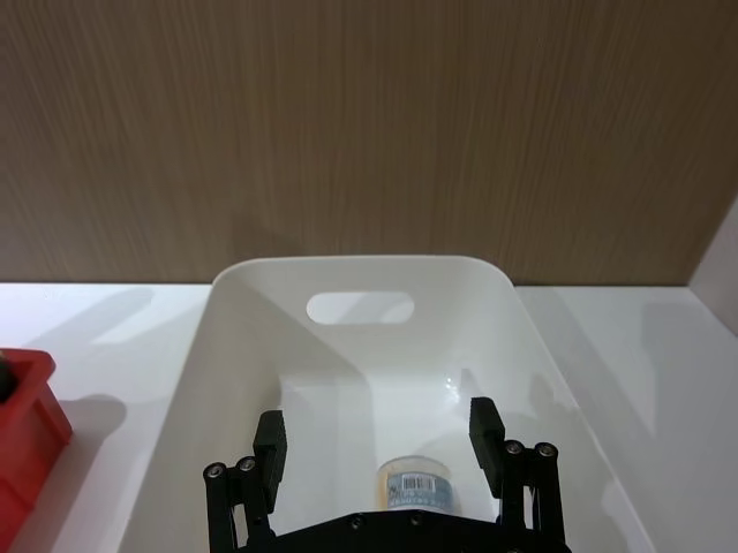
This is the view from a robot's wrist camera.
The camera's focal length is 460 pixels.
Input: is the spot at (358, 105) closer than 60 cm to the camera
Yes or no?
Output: Yes.
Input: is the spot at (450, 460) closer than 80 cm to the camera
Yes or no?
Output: Yes.
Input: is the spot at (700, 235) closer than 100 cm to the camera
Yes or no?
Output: Yes.
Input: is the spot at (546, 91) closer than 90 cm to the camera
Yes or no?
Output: Yes.
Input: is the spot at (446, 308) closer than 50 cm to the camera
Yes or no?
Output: Yes.
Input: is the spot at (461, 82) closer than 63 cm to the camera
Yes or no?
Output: Yes.
